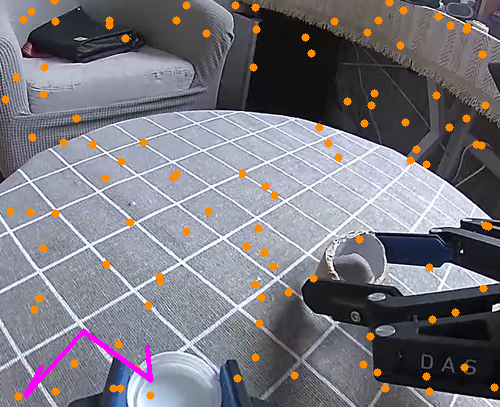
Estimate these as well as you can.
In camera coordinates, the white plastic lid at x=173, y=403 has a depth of 10.2 centimeters.
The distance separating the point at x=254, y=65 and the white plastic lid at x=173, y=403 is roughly 151.6 centimeters.
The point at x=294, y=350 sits 16.7 centimeters from the camera.
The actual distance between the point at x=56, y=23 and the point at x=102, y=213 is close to 118.5 centimeters.
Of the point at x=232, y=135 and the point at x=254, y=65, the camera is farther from the point at x=254, y=65.
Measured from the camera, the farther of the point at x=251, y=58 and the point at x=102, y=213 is the point at x=251, y=58.
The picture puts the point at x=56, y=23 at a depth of 105.1 centimeters.
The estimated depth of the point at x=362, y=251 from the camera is 21.6 centimeters.
